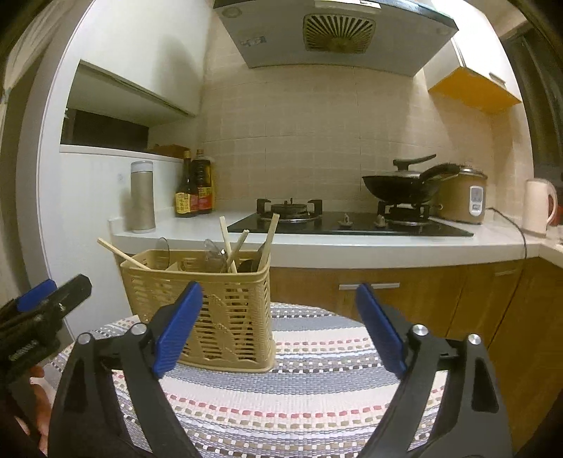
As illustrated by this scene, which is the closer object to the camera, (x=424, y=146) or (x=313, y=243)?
(x=313, y=243)

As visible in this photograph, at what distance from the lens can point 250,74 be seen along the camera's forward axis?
3.002ft

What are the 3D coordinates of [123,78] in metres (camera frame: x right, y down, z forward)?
(-0.506, -0.488, 0.432)

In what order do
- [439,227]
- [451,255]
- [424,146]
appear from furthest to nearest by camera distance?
[424,146] > [439,227] > [451,255]

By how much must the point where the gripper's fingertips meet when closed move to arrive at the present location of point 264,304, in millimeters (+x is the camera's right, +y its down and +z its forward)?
(-17, 42, 90)

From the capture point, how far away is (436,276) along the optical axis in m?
0.42

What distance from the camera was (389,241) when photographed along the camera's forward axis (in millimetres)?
447

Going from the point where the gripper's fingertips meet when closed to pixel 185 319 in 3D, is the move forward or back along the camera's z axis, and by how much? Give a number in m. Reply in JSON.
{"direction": "back", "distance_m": 0.043}

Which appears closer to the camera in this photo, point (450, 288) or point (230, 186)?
point (450, 288)

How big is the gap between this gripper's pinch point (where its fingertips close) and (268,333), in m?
0.15

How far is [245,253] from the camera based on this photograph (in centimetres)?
26.8

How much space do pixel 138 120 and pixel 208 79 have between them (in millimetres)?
438

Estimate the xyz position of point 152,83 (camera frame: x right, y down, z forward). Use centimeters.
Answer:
(-48.4, -55.7, 58.3)

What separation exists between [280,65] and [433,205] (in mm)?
1032

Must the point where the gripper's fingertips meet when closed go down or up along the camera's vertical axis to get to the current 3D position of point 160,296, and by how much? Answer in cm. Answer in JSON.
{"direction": "down", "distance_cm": 4.0}

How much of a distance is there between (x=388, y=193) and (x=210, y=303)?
66.3 centimetres

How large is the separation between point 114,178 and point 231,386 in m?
0.63

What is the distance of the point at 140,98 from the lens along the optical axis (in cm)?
61.2

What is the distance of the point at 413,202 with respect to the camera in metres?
0.62

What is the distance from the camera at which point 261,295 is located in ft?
0.69

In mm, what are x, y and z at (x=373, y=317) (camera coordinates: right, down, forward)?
(42, 40, 85)

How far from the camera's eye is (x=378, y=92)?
0.85 m

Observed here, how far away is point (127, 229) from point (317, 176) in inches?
31.93

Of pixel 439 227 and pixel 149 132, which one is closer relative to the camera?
pixel 439 227

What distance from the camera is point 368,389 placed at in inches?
7.52

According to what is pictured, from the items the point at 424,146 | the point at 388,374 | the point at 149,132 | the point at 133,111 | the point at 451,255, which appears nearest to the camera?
the point at 388,374

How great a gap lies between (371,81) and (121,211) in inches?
48.29
